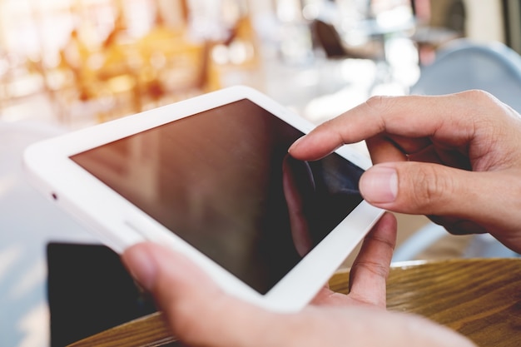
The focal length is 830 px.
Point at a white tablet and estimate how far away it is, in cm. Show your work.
Position in the image: (214, 191)
Endpoints: (27, 149), (369, 229)
Apparent size = √((369 - 27)² + (229 - 149)²) = 351 px
True size ≈ 17.0 cm
Depth = focal length × true size / apparent size = 830 × 17.0 / 351 = 40.2 cm
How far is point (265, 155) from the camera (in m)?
0.45
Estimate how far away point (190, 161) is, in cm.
41.7
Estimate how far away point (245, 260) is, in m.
0.37
